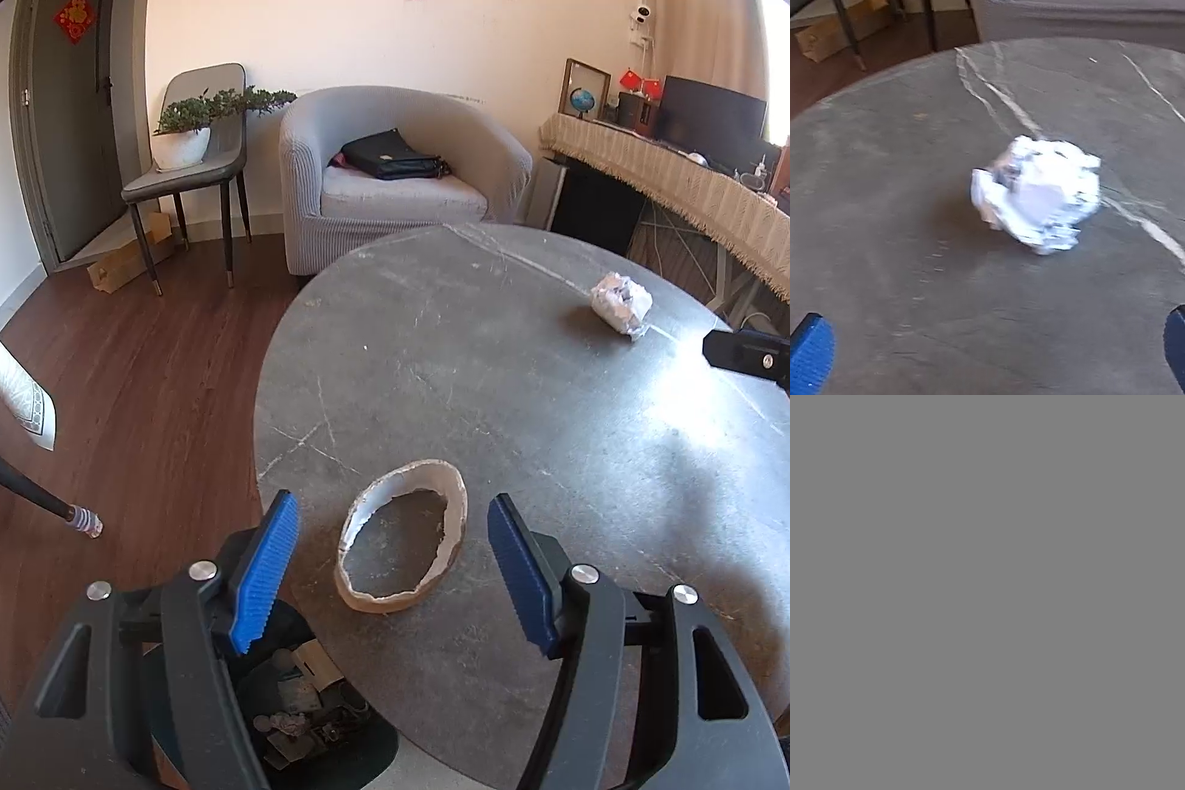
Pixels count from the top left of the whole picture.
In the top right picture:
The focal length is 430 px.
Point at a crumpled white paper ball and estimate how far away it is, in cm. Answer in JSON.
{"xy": [1039, 201], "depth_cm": 18.0}
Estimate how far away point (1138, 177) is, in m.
0.217
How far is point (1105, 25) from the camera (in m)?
0.930
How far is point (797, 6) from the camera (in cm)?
218.0
